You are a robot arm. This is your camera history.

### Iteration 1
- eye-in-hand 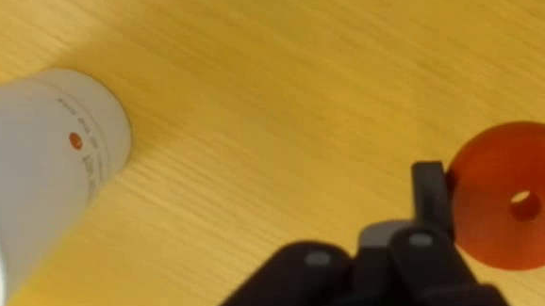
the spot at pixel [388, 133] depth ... 12 inches

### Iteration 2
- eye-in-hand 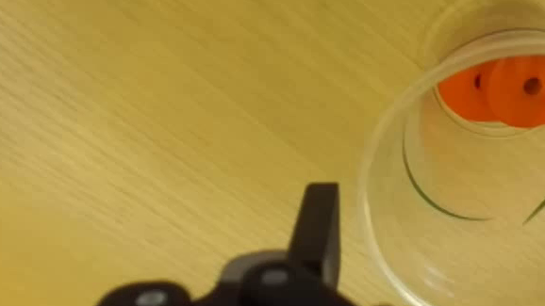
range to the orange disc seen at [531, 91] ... 10 inches
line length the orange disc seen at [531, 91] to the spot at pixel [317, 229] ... 7 inches

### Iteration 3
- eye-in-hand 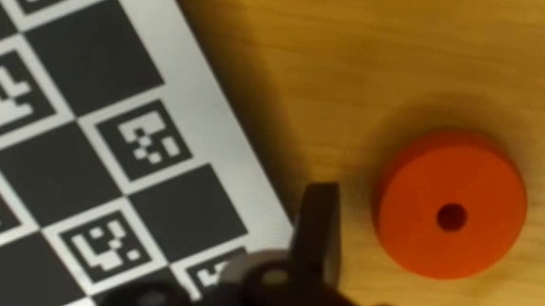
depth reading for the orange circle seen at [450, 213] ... 6 inches
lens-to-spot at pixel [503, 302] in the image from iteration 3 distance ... 7 inches
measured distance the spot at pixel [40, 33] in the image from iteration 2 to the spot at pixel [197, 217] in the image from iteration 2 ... 4 inches
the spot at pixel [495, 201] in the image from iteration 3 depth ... 6 inches
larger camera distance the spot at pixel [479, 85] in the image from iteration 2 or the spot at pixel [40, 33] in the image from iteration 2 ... the spot at pixel [40, 33] in the image from iteration 2
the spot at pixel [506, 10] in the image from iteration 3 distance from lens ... 6 inches
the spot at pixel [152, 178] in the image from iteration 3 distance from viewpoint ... 6 inches
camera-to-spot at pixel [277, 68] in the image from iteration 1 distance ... 12 inches
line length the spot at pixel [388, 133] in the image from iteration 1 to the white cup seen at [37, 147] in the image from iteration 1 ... 5 inches
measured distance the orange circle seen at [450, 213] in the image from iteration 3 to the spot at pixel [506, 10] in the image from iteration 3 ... 2 inches
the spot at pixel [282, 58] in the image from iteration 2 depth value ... 12 inches
